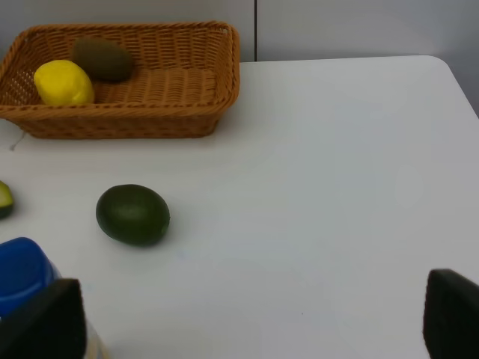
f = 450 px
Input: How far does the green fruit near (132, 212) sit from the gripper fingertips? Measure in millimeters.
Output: 324
